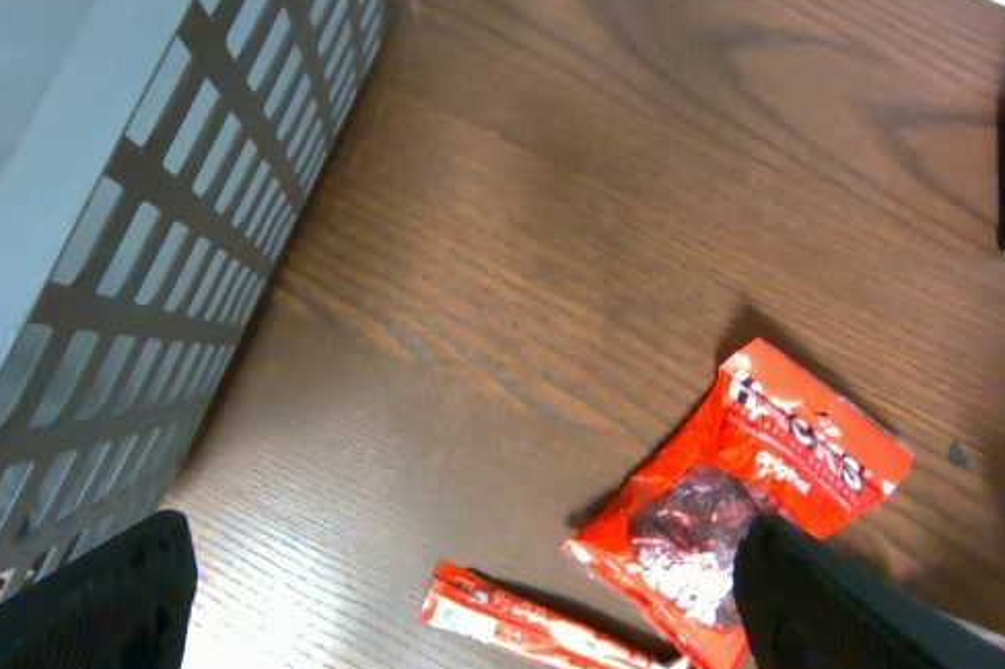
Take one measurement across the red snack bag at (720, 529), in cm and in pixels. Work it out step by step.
Physical span ≈ 15.4 cm
Edges: (647, 614), (838, 395)
Apparent span = √((838 - 647)² + (614 - 395)²) = 291 px
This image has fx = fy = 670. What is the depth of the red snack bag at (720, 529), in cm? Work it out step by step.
Distance = focal length · physical span / apparent span = 670 · 15.4 / 291 = 35.5 cm
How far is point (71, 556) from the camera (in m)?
0.232
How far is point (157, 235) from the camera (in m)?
0.185
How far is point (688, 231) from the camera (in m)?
0.393
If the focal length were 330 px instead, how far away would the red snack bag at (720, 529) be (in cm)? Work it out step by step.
Distance = focal length · physical span / apparent span = 330 · 15.4 / 291 = 17.5 cm
